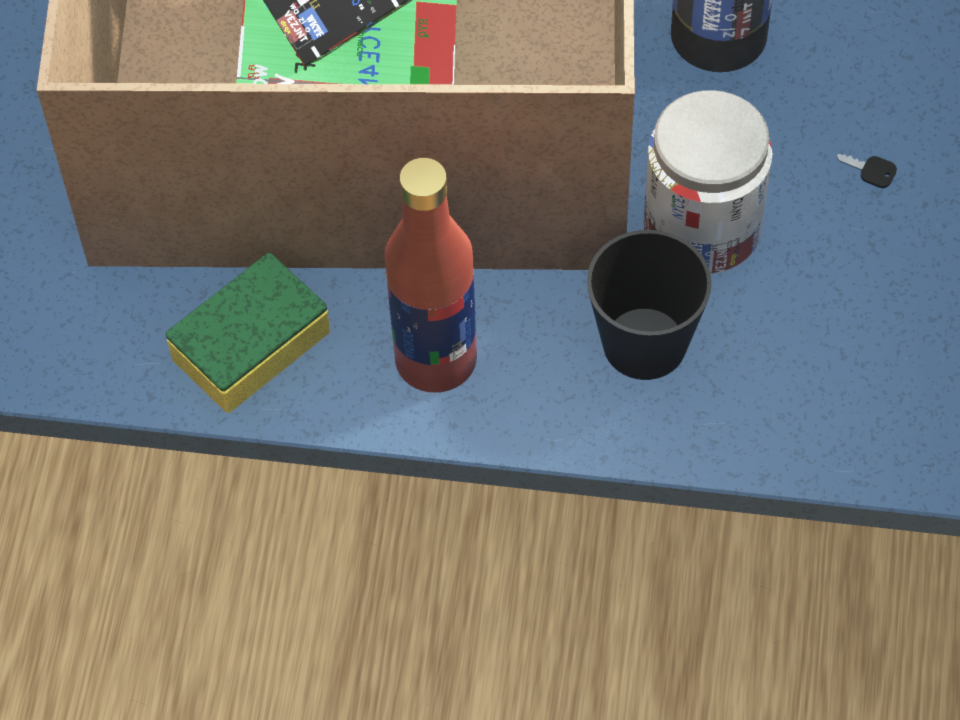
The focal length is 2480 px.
I wonder if the sponge @ x=248, y=332 is further away from the camera than the spot at x=750, y=593. (yes/no)
=> No
I wonder if the key @ x=872, y=169 is further away from the camera than the spot at x=766, y=674. (yes/no)
=> No
How far do you reckon the cup @ x=647, y=299 is from the key @ x=872, y=169 in m? No need to be exact.
=> 0.2
Determine the distance from the jar @ x=709, y=176 to the sponge @ x=248, y=332. Use m. No need to be exact.
=> 0.3
i need the depth for the cup @ x=647, y=299
Use m. No need to be exact.
=> 1.8
Work out how far the jar @ x=709, y=176 is from the camera's viewpoint. Use m. No need to be exact.
=> 1.7
How far does the camera sit from the spot at x=381, y=134 in m? No need to be exact.
=> 1.7
